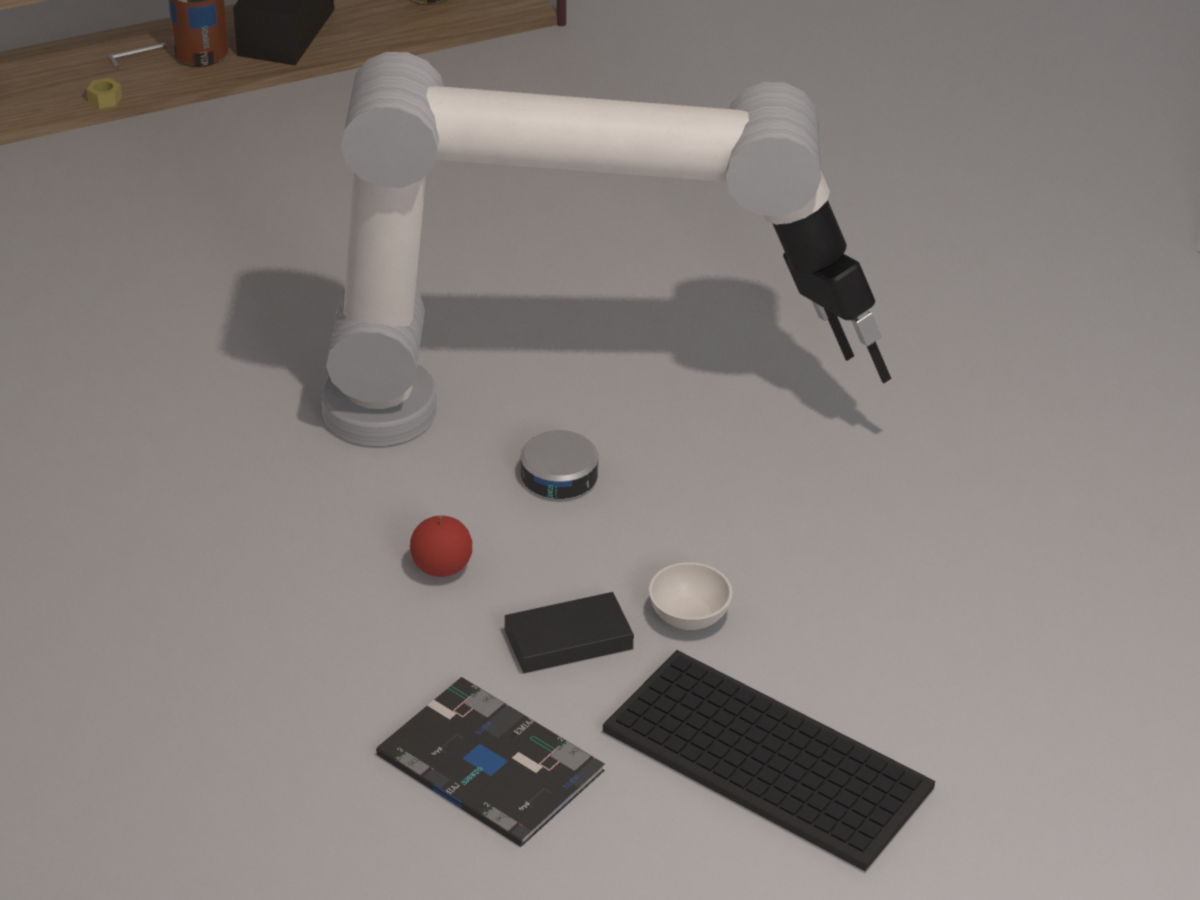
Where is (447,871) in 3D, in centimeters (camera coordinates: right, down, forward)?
(-14.2, 39.2, 237.9)

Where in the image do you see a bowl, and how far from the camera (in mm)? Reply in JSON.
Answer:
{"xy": [690, 595], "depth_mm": 2662}

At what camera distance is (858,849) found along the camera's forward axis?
239.1 centimetres

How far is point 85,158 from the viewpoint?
3264mm

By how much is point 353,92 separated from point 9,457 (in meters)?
0.58

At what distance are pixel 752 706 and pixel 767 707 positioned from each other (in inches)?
0.58

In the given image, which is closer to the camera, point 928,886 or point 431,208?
point 928,886

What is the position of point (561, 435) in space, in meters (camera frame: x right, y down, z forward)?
(-0.042, -0.016, 2.809)

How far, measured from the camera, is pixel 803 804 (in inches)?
95.78

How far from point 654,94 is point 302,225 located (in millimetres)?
541

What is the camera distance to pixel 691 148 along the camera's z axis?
2633 mm

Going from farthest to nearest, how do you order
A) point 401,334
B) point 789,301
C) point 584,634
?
point 789,301, point 401,334, point 584,634

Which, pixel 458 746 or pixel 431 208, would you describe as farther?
pixel 431 208

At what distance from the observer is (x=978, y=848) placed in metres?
2.41

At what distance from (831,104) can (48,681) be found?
138.6cm

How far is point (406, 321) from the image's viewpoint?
9.124 ft

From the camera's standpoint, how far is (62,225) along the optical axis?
315.2 cm

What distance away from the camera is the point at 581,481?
2768 millimetres

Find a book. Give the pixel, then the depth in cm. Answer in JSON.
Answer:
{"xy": [491, 760], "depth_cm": 247.3}
